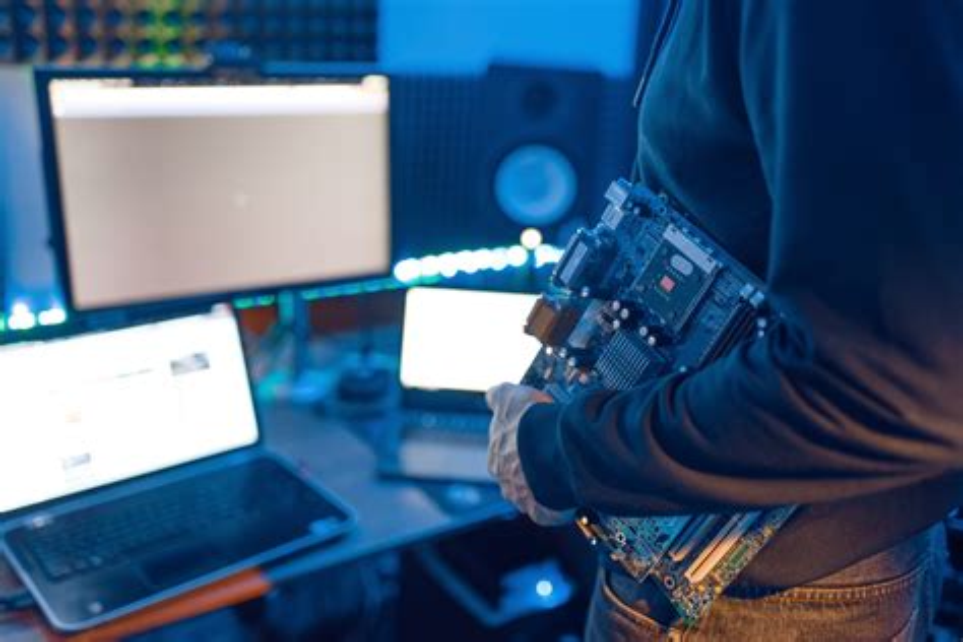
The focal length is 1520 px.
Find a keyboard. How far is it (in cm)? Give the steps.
Position in the image: (153, 521)
Edges: (31, 553), (301, 484)
Size in the image = √((301 - 31)² + (553 - 484)²) = 279 px
Real size ≈ 28.2 cm
Depth = focal length · real size / size in the image = 1520 · 28.2 / 279 = 153.6 cm
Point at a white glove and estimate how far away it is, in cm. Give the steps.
Position in the image: (508, 452)
Edges: (500, 384), (539, 525)
Size in the image = √((539 - 500)² + (525 - 384)²) = 146 px
Real size ≈ 13.1 cm
Depth = focal length · real size / size in the image = 1520 · 13.1 / 146 = 136.4 cm
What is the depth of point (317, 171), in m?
1.78
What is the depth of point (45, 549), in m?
1.49
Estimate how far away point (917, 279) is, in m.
1.09
